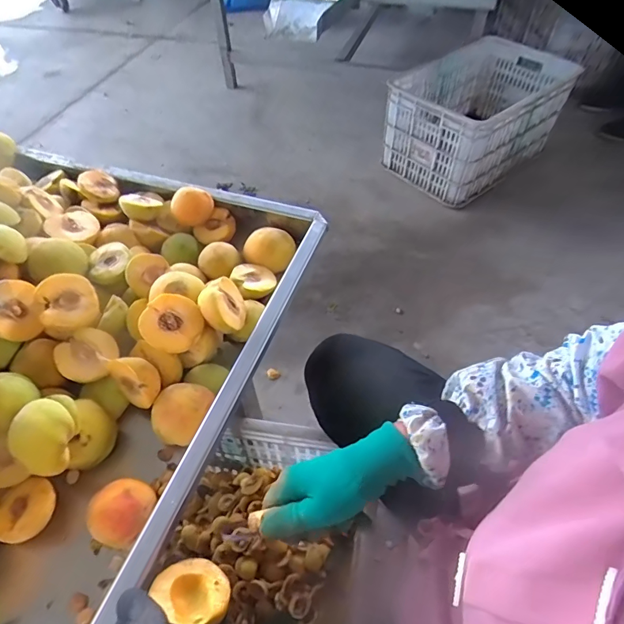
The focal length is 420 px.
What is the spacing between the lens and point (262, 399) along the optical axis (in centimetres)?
94.1

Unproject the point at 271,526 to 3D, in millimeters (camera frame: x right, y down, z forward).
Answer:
(-35, 183, 351)

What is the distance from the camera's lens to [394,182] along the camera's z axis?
1380 mm

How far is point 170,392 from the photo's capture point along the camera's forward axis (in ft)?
1.490

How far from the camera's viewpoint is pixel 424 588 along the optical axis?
1.208 feet

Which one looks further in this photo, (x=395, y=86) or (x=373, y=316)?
(x=395, y=86)

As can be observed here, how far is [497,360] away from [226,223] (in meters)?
0.430

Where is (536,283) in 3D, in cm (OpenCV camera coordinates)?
(60.5, -7.6, 115.5)

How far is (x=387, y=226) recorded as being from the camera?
124.7 centimetres

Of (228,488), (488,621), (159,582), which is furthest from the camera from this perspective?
(228,488)

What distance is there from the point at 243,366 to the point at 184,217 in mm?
290

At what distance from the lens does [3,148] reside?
72.5 centimetres

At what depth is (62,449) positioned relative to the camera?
39.3 centimetres

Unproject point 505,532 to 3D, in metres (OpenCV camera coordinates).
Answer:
(0.132, 0.151, 0.284)

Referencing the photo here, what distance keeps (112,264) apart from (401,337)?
0.688 meters

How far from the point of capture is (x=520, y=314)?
1.092 metres

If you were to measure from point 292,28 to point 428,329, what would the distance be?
38.05 inches

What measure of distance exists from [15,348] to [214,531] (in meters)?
0.412

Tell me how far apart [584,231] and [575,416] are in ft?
3.619

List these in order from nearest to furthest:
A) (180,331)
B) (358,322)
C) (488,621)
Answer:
(488,621) → (180,331) → (358,322)

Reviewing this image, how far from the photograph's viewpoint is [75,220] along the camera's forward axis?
606mm

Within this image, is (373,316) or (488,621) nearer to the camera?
(488,621)

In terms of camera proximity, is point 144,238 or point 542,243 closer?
point 144,238
